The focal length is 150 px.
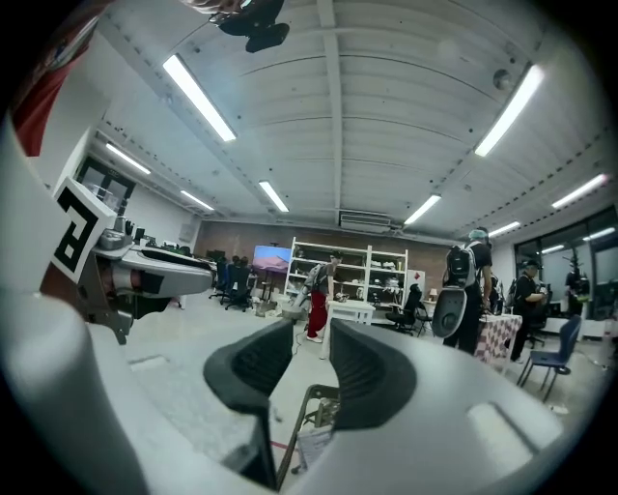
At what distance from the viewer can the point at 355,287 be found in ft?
11.732

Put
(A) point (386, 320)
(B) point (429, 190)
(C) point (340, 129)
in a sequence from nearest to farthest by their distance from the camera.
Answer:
(C) point (340, 129) → (B) point (429, 190) → (A) point (386, 320)

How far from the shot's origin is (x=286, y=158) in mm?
2300

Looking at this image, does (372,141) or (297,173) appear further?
(297,173)

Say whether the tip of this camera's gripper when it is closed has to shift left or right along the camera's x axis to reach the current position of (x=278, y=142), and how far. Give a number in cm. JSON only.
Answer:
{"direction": "left", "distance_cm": 49.3}

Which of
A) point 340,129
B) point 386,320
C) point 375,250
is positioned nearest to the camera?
point 340,129

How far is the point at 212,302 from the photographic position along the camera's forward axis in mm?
2982

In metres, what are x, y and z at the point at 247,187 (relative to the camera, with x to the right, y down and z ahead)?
(-1.490, -1.439, 3.146)

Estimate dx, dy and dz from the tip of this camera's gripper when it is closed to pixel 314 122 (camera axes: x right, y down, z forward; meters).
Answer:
(0.058, -1.691, 1.443)

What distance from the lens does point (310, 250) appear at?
3.962 m

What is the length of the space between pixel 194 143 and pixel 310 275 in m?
3.164

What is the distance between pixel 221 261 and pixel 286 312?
2042mm

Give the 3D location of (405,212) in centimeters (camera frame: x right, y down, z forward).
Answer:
(240.7, -89.9, 325.3)

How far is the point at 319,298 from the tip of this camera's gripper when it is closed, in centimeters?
212.1

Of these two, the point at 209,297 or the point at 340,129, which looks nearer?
the point at 340,129

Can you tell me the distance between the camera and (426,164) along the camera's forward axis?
68.63 inches

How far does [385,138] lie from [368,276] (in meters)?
2.930

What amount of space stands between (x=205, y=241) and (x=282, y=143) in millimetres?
5168

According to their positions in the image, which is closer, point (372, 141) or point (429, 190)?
point (372, 141)

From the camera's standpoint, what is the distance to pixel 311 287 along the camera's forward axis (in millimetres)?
2140

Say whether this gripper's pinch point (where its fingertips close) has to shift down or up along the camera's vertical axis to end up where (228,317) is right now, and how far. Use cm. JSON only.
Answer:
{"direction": "down", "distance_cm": 127.7}

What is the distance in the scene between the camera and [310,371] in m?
1.337

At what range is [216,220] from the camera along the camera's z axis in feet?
17.283

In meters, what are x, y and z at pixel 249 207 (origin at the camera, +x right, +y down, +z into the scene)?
(-2.004, -1.326, 4.489)

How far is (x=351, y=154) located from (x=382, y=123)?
0.703m

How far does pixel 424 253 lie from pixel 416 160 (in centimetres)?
299.4

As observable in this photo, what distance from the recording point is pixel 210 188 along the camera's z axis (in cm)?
347.6
